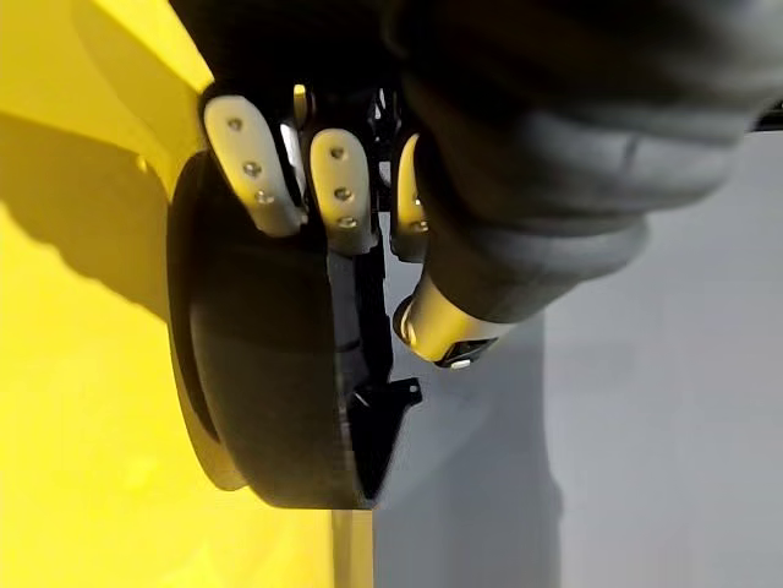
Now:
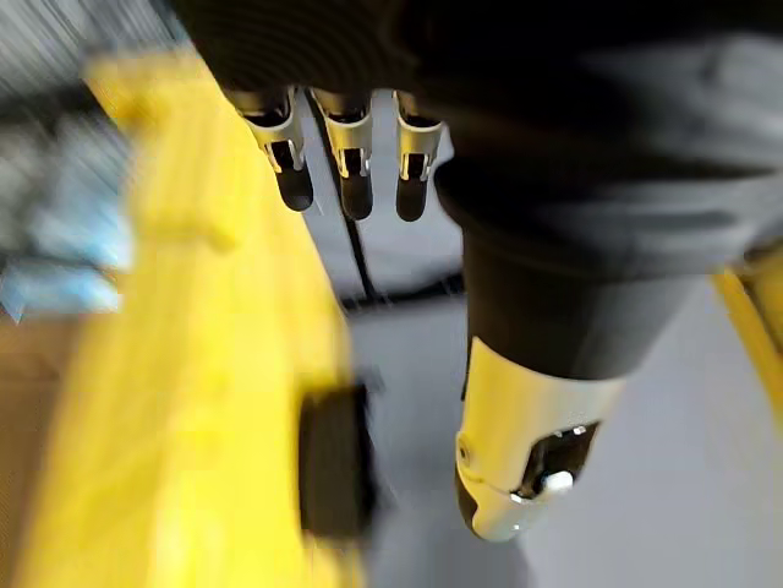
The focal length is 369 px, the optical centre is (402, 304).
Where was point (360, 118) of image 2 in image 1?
moved
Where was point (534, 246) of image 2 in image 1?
on the gripper
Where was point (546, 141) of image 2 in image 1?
on the gripper
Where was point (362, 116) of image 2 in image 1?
moved
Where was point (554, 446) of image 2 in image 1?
on the gripper
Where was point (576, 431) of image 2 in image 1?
on the gripper
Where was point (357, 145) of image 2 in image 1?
moved
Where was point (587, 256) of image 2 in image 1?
on the gripper
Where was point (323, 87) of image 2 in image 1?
on the gripper
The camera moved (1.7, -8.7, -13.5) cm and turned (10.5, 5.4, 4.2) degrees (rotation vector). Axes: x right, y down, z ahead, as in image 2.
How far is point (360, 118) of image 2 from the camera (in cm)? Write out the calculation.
Match in image 1: it moved, so can't triangulate
Depth ≈ 13.8 cm
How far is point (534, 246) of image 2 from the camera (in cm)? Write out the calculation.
Match in image 1: it moves with the camera, so can't triangulate
Depth ≈ 5.5 cm
